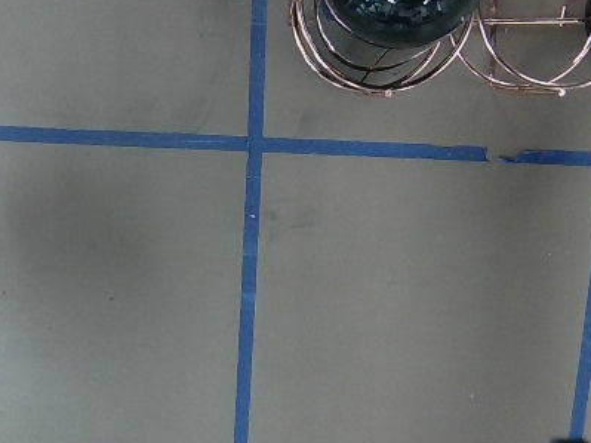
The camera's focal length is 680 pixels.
Q: Distance of the basket seen at [516, 12] relative to pixel [360, 265]? No need to be exact.
A: about 19 cm
Q: How far is pixel [360, 265] from where the picture was taken? No need to be exact.
A: about 46 cm
Q: How much distance lies between pixel [252, 97] and pixel [550, 51], point to point? No need to be exact.
A: about 19 cm
Q: distance camera the basket seen at [516, 12]
No need to be exact.
A: about 43 cm
Q: Can you measure pixel [282, 156] to pixel [282, 231]? No need to be exact.
A: about 5 cm
Q: Quick check: how far is pixel [42, 231] from pixel [243, 178]? No need to be exact.
A: about 14 cm
Q: camera to pixel [42, 231] distance pls
No need to be exact.
A: about 45 cm
Q: If I'm looking through this camera, how far away is pixel [550, 51]? No need to be exact.
A: about 44 cm
